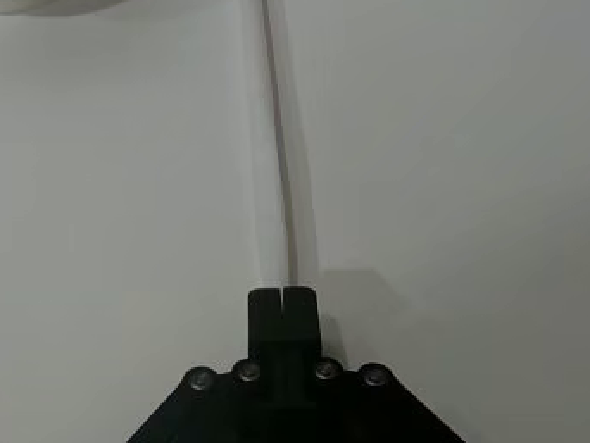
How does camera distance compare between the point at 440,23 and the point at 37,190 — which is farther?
the point at 440,23

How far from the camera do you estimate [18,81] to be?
0.778ft

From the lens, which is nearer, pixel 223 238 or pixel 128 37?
pixel 223 238

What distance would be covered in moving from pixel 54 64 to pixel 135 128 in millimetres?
48

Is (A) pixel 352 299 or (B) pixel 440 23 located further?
(B) pixel 440 23

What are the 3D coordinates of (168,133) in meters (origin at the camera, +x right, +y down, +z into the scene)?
(-0.042, -0.029, 0.222)

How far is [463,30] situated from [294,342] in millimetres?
144

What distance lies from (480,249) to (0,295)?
0.136m

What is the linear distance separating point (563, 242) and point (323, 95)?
8.7 cm

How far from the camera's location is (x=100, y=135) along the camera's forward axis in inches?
8.75

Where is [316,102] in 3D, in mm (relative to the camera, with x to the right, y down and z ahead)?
(7, -40, 228)

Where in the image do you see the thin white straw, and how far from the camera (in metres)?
(268, 102), 0.227 metres

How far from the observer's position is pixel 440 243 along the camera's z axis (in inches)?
7.75

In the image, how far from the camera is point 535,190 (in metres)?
0.206

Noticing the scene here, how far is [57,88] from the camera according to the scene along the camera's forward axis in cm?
23.5

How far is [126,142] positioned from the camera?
22.0 centimetres

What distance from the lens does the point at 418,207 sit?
0.204 metres

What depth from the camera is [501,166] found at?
21.1cm
